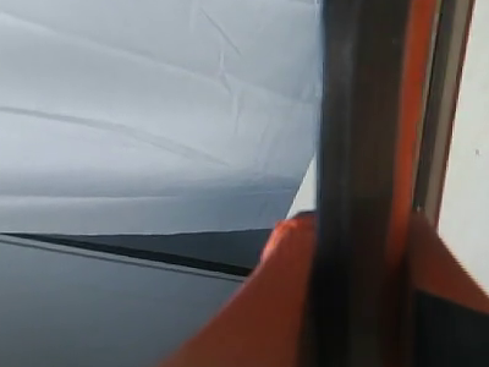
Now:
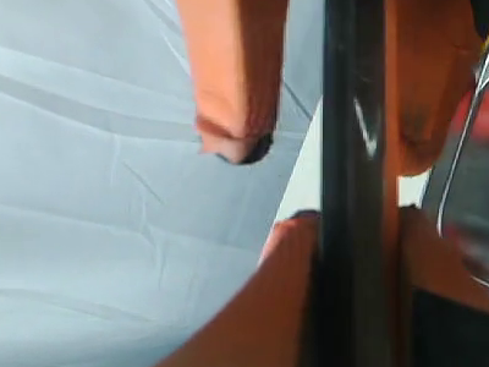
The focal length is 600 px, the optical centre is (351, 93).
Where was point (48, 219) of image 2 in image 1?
[133, 59]
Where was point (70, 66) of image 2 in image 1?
out of view
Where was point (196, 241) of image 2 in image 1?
[271, 94]
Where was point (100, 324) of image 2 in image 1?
[181, 162]
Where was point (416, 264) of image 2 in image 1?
on the gripper
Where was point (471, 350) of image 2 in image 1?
on the gripper
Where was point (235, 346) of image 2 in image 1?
on the gripper
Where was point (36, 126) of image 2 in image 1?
out of view
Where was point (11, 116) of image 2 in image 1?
out of view
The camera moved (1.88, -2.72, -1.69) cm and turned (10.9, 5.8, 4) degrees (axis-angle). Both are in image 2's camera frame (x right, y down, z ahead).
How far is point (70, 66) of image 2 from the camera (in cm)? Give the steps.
Same point in image 1: out of view, so can't triangulate
Depth by eye ≈ 58.7 cm
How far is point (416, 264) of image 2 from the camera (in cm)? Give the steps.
Same point in image 1: it moves with the camera, so can't triangulate
Depth by eye ≈ 8.2 cm
